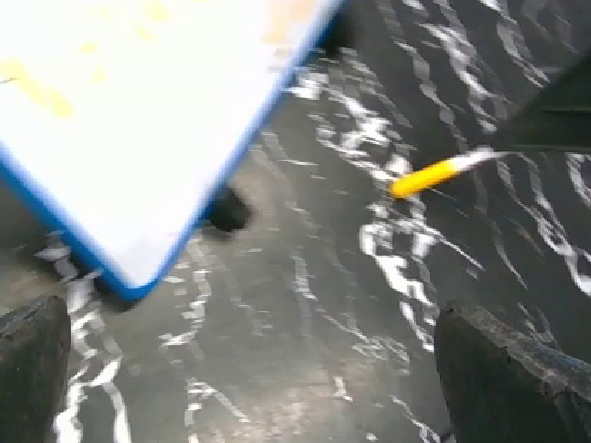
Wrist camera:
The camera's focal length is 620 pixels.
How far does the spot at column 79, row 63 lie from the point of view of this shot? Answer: The camera is 22.3cm from the spot at column 79, row 63.
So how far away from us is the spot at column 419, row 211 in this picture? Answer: Close to 42.3cm.
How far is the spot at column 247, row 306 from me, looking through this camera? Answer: Estimated at 36.4cm.
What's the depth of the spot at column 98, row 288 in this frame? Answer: Around 33.4cm.
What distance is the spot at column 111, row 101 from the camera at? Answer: Maybe 24.6cm.
